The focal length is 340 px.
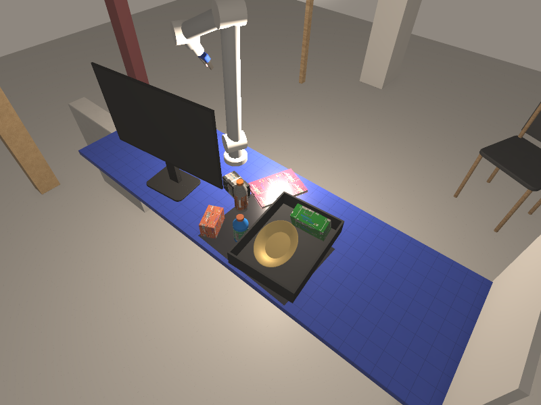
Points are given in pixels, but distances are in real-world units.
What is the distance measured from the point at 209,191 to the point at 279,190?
33.0 centimetres

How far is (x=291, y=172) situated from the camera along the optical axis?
1686 millimetres

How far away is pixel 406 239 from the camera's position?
4.740ft

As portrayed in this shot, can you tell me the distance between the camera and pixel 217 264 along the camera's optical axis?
222.4cm

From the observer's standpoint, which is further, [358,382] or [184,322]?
[184,322]

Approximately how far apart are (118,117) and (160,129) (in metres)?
0.271

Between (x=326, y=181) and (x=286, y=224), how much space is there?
1.518 m

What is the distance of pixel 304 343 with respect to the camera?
6.224 feet

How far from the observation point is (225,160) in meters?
1.730

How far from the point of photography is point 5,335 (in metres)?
1.891

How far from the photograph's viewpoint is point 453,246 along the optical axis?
2364mm

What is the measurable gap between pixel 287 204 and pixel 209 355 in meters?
0.966

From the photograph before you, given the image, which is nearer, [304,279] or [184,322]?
[304,279]

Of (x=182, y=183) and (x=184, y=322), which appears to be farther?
(x=184, y=322)

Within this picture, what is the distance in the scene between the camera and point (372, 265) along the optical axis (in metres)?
1.356

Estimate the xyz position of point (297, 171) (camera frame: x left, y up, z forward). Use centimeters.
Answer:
(-22.4, 26.4, 284.7)

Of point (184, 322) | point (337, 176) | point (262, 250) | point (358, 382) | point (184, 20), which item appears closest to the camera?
point (262, 250)

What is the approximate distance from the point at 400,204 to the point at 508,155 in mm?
776

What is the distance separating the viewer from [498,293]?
3.830ft

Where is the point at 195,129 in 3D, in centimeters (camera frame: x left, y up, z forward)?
(28.2, 27.2, 126.8)

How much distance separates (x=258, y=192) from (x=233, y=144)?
268 mm

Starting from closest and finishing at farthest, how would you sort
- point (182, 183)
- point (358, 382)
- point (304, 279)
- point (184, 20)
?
point (304, 279)
point (184, 20)
point (182, 183)
point (358, 382)

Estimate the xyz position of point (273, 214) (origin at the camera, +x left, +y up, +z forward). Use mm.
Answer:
(-14, -53, 1516)
